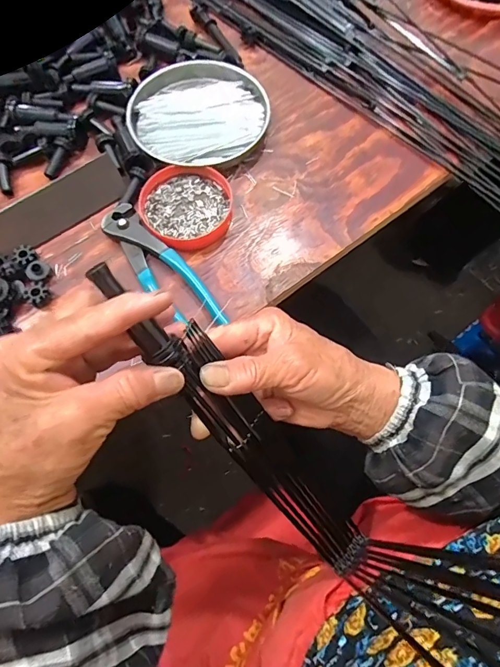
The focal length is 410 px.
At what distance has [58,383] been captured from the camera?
8.18 inches

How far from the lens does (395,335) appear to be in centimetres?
120.5

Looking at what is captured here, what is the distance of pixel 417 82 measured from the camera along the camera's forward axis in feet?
1.375

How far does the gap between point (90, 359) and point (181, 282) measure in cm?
12.3

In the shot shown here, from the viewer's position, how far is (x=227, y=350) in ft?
0.874

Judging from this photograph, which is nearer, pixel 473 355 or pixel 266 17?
pixel 266 17

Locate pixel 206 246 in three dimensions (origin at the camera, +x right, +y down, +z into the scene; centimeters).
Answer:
(-3.8, -7.7, 35.9)

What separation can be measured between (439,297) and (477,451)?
1.023m

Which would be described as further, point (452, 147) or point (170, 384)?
point (452, 147)

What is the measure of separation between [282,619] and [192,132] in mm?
440

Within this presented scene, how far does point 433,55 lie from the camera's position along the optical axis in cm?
42.0

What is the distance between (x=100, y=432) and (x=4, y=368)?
5.5 cm

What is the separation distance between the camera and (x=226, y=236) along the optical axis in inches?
14.20

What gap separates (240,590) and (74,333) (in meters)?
0.366

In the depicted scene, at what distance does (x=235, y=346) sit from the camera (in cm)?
26.9

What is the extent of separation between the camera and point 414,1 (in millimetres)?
471

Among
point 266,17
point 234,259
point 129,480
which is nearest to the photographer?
point 234,259

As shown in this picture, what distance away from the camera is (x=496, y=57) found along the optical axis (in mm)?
438

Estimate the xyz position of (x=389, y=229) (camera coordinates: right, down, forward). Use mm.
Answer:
(397, -296, 1164)

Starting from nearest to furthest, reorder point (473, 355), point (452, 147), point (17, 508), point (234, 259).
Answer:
point (17, 508) < point (234, 259) < point (452, 147) < point (473, 355)

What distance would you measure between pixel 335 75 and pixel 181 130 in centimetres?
17.4

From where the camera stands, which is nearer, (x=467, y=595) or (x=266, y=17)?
(x=467, y=595)

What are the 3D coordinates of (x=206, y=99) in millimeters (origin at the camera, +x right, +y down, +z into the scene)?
(-45, -239, 418)
